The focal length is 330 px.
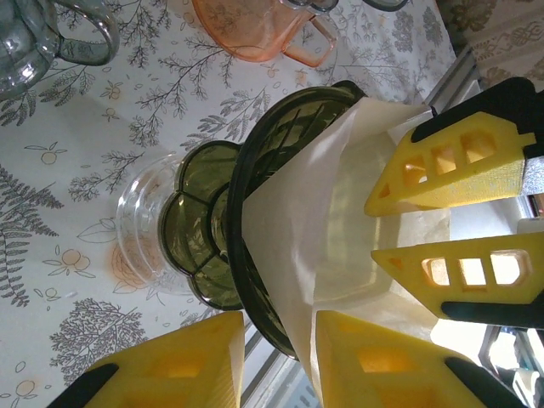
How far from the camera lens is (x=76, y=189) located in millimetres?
224

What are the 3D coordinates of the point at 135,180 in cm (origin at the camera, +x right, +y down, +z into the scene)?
(-10.4, -1.8, 24.7)

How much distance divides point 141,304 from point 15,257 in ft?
0.281

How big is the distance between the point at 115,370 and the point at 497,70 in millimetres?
754

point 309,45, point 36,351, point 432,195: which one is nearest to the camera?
point 432,195

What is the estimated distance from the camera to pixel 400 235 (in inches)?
5.85

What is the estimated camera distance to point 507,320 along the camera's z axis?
0.307 feet

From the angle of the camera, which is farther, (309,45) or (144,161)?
(309,45)

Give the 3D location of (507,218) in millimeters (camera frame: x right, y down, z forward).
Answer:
(488, 30, 686)

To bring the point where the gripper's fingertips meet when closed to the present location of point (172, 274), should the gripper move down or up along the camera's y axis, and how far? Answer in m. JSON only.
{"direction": "down", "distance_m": 0.021}

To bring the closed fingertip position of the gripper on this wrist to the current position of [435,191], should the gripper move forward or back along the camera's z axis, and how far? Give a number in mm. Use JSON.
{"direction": "forward", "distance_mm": 28}

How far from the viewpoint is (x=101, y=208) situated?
0.232 meters

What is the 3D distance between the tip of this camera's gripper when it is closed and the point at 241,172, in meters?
0.047

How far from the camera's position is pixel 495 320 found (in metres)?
0.095

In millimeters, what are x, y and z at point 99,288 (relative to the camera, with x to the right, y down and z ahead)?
(-123, 59, 229)

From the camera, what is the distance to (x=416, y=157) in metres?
0.125

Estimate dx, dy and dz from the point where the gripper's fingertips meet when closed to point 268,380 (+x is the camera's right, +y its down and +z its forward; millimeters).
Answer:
(-8, 132, 218)

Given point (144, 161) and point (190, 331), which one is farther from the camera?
point (144, 161)

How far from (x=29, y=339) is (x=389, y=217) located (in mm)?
227

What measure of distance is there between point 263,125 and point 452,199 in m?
0.082

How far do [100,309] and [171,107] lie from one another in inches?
6.32

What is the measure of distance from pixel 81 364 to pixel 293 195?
21.6 centimetres

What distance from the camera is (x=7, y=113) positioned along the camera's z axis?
203 mm

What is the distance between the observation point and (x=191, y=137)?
275 mm

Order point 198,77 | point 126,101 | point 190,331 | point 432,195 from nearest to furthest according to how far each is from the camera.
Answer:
point 190,331
point 432,195
point 126,101
point 198,77

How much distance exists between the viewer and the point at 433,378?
0.188 feet

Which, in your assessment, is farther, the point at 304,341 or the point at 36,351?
the point at 36,351
